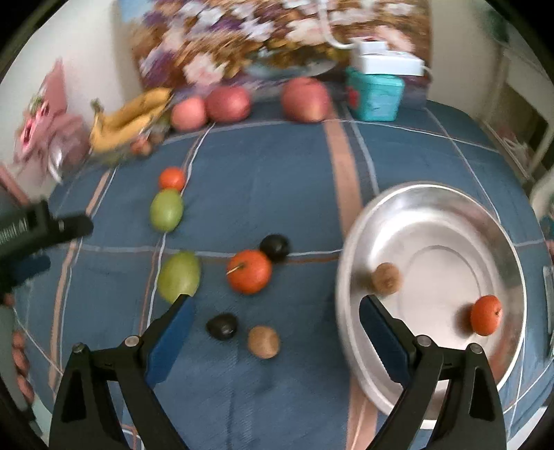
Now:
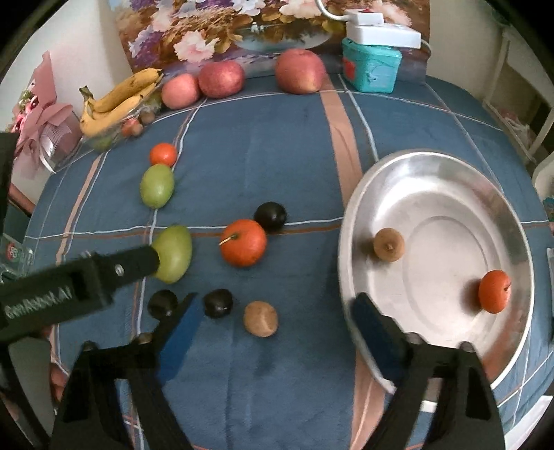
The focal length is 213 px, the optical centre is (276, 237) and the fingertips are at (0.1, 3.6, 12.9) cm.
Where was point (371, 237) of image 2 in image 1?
[369, 271]
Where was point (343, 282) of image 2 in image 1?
[340, 310]
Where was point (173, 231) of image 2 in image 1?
[183, 257]
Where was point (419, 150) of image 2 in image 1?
[418, 182]
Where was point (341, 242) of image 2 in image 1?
[339, 272]
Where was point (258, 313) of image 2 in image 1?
[261, 337]
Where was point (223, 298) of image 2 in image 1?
[229, 321]
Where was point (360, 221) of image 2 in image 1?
[359, 252]
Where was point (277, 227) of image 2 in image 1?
[280, 258]
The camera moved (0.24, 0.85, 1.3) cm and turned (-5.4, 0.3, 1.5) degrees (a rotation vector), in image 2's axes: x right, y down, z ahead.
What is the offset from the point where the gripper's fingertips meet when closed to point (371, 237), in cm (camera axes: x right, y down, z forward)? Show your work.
Same point in image 1: (369, 271)
Lens distortion: small
Without the rotation = (369, 271) rotated by (5.4, -0.3, -1.5) degrees = (367, 248)
Disparity in y = 248 - 237 = 11 px
Pixels from centre = 248 - 237 = 11 px
Depth = (focal length × move down - pixels from centre × move ahead) / disparity = (213 × 0.85 - 11 × 1.3) / 11 = (181.05 - 14.3) / 11 = 166.75 / 11 = 15.2 cm
Right of the camera ≈ 7.3 cm
Down from the camera ≈ 0.0 cm
From the fingertips = (right, down, depth) - fingertips = (7.3, 0.0, 15.2) - (0.1, 3.6, 12.9) = (7.2, -3.6, 2.3) cm
Would the fingertips close on that exact spot? no
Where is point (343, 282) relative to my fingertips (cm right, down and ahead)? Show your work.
Same point in image 1: (340, 310)
Lens distortion: small
Without the rotation = (340, 310) rotated by (5.4, -0.3, -1.5) degrees = (339, 286)
Disparity in x = 339 - 343 = -4 px, too small to triangulate
Depth by eye ≈ 12.7 cm
Right of the camera ≈ 4.2 cm
Down from the camera ≈ 2.9 cm
From the fingertips = (right, down, depth) - fingertips = (4.2, 2.9, 12.7) - (0.1, 3.6, 12.9) = (4.1, -0.7, -0.2) cm
Would the fingertips close on that exact spot? maybe
